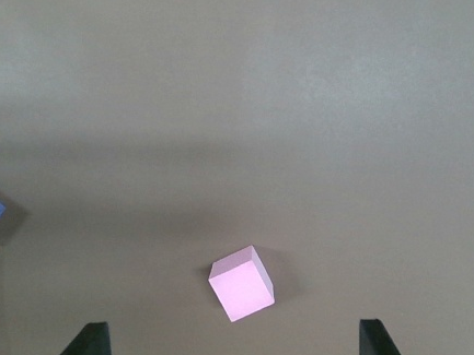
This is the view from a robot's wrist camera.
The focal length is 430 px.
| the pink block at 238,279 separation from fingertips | 36 cm |
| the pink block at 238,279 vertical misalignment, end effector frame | 11 cm down |
